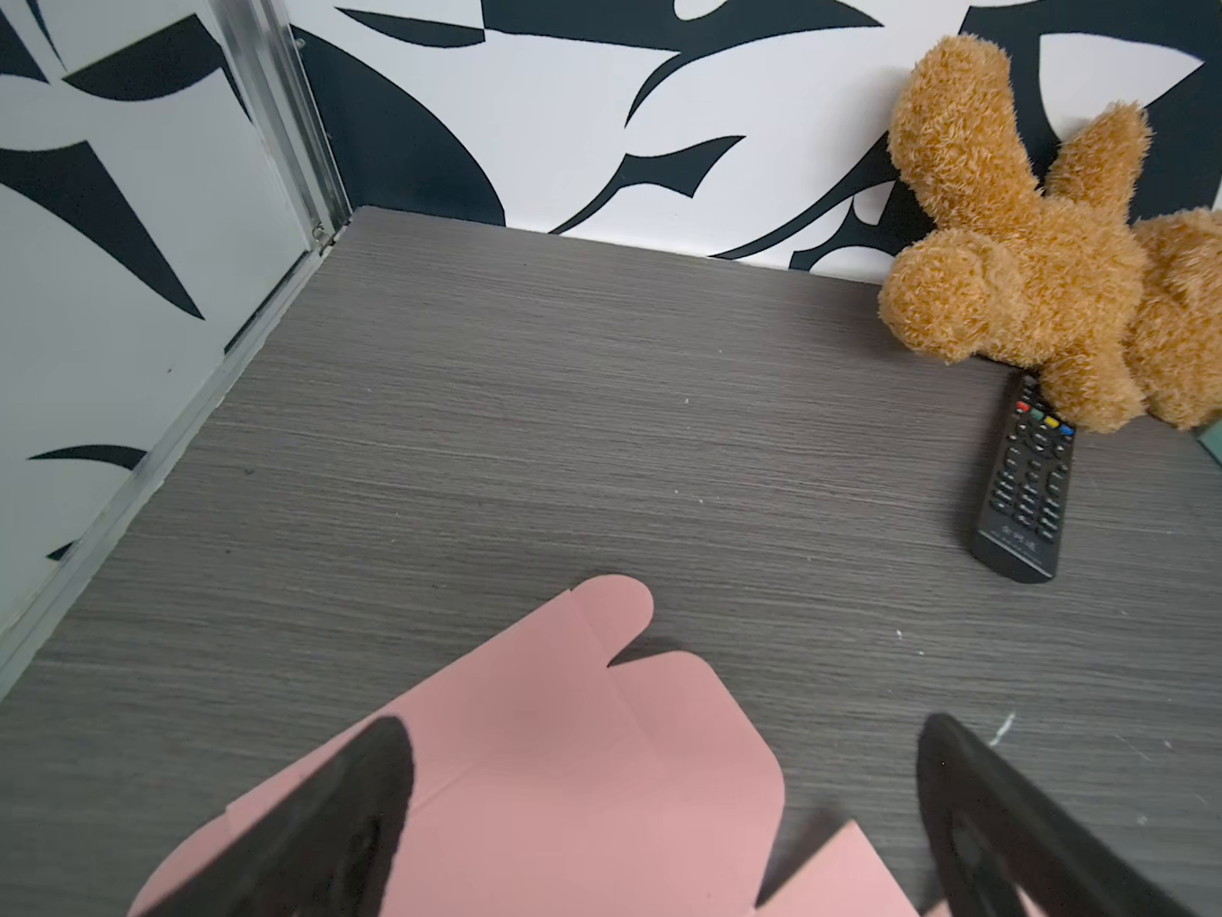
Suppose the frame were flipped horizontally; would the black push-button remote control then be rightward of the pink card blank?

no

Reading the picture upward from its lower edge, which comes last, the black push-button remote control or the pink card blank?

the black push-button remote control

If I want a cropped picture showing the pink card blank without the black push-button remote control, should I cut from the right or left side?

right

